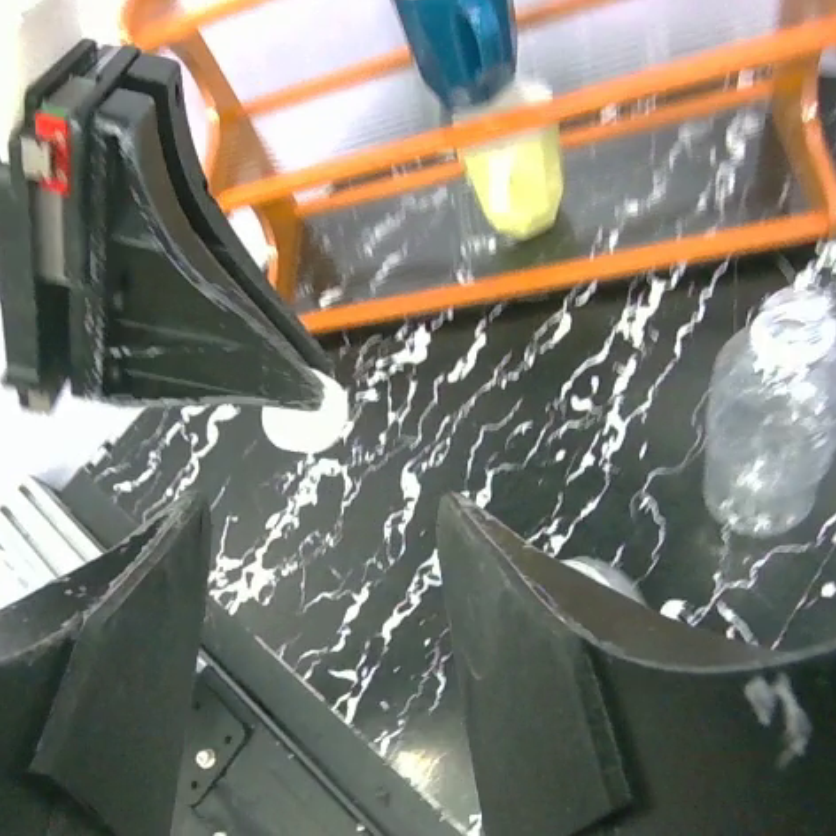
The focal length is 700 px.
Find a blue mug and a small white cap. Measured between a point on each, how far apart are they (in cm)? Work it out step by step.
Blue mug: pixel (457, 25), depth ~ 46.4 cm
Small white cap: pixel (309, 433), depth ~ 25.3 cm
Gap in the image plane ~ 28.7 cm
Depth gap = 46.4 - 25.3 = 21.1 cm
Straight-line distance = sqrt(gap in the image plane**2 + depth gap**2) = sqrt(28.7**2 + 21.1**2) = 35.6 cm
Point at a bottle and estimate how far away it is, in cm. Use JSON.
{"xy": [785, 376], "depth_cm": 32.2}
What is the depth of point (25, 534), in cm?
73.1
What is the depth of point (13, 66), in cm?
15.8
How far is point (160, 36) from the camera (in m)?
0.522
